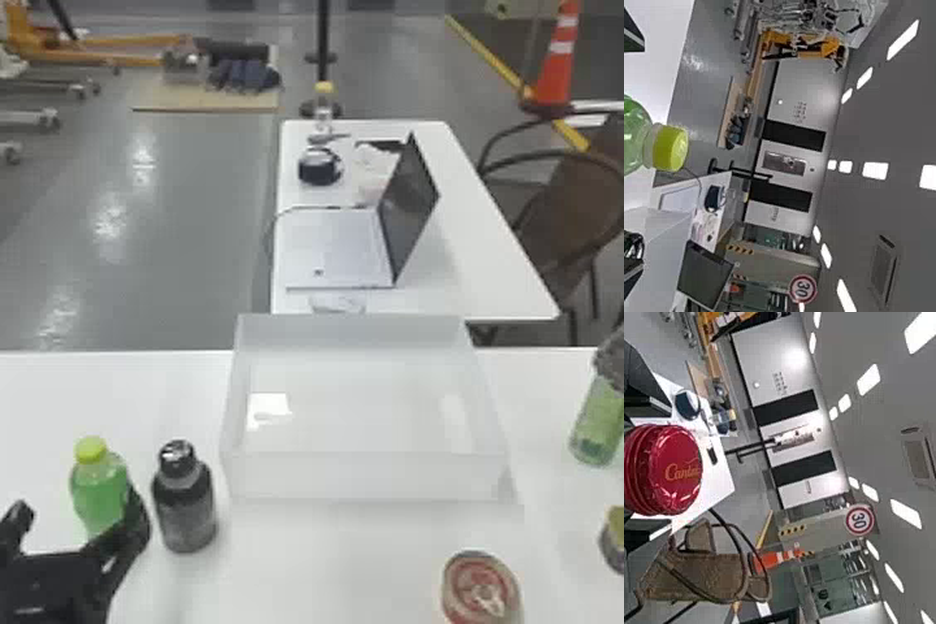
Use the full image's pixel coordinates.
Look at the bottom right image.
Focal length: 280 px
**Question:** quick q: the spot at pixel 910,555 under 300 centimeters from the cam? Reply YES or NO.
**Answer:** NO

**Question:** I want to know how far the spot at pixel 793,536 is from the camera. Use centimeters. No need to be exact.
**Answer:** Somewhere near 725 centimeters.

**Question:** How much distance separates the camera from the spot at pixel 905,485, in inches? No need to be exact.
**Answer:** About 179 inches from the camera.

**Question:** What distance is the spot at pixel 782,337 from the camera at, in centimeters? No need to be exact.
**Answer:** 955 centimeters.

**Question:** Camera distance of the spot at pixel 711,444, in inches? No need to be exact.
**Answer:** The spot at pixel 711,444 sits about 62 inches away.

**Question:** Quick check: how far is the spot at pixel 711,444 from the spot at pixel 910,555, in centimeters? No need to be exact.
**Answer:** About 515 centimeters apart.

